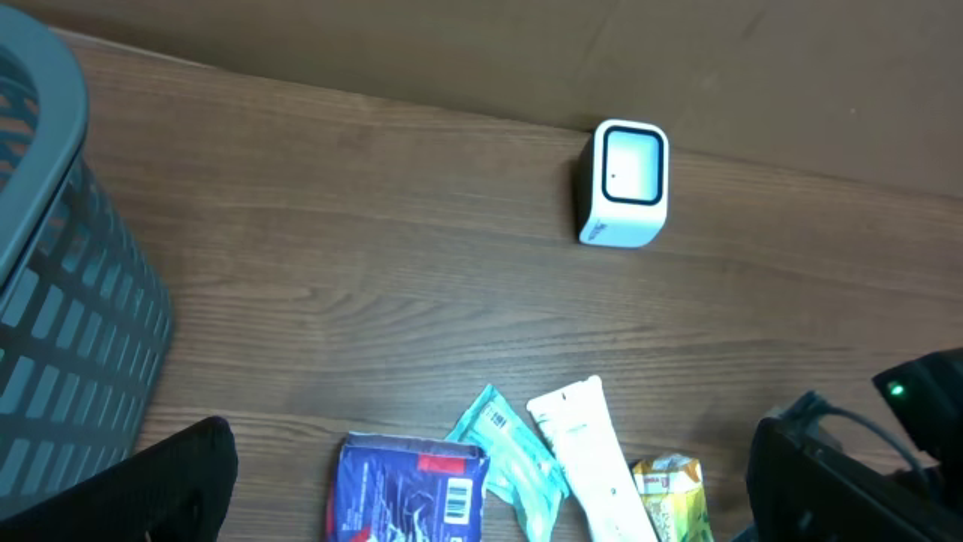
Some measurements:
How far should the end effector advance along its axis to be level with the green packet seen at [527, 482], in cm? About 23.6 centimeters.
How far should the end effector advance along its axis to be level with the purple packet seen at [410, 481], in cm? About 20.0 centimeters.
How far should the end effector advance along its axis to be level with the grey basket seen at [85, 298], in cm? About 17.2 centimeters.
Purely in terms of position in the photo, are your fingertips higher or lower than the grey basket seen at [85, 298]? Lower.
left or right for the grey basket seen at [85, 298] Left.
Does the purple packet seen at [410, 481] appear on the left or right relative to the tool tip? Left.
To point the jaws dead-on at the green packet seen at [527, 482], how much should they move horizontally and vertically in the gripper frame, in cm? Right by 3.9 centimeters; down by 28.6 centimeters.
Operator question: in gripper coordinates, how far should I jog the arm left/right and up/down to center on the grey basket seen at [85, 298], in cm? Left by 22.9 centimeters; down by 6.4 centimeters.
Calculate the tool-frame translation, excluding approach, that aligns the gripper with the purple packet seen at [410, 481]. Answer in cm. Left by 5.8 centimeters; down by 24.2 centimeters.
